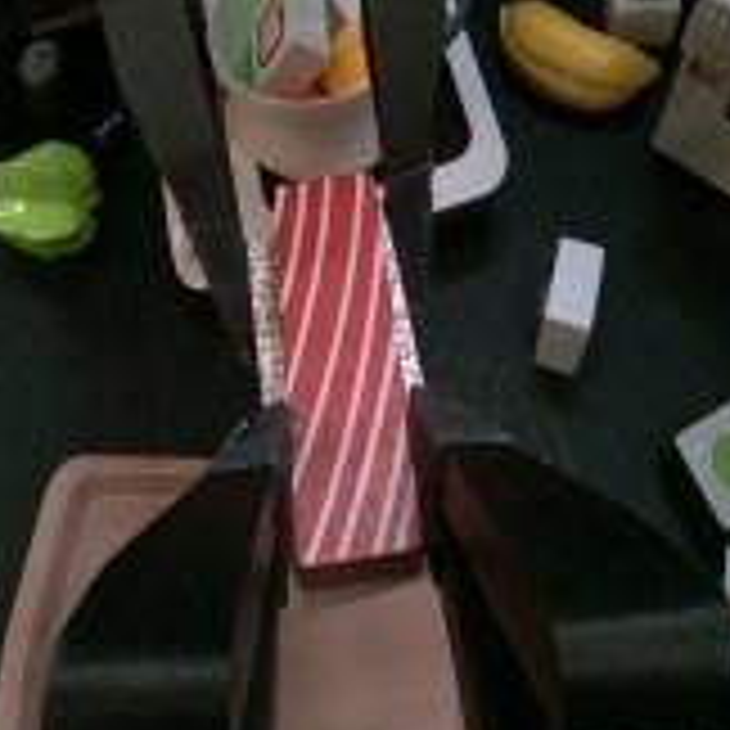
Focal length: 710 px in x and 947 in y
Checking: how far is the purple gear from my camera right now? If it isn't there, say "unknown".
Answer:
unknown
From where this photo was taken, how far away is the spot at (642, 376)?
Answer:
approx. 38.6 cm
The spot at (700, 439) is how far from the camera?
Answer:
approx. 34.6 cm
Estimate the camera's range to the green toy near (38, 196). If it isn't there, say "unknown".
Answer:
approx. 41.5 cm
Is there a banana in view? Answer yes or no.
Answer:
yes
